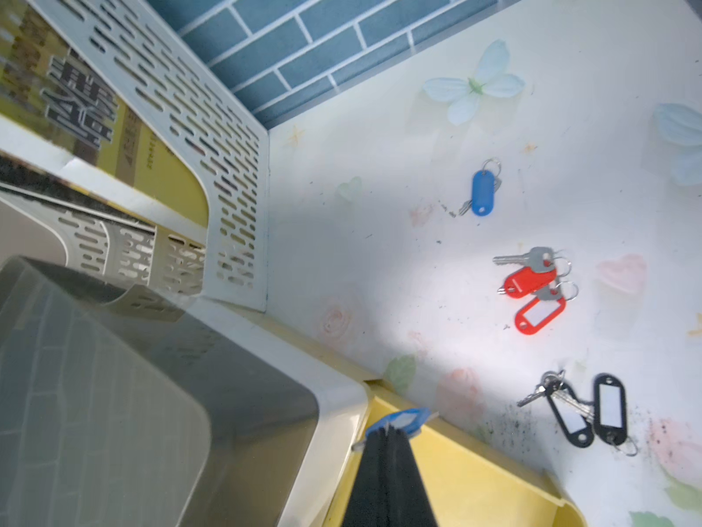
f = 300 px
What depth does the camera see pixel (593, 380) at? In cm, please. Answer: 22.6 centimetres
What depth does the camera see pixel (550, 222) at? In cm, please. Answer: 27.5 centimetres
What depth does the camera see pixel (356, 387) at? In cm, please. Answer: 21.8 centimetres
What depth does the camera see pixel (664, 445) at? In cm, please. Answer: 19.5 centimetres
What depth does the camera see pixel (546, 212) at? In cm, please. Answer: 27.9 centimetres
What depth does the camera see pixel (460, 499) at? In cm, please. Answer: 24.2 centimetres
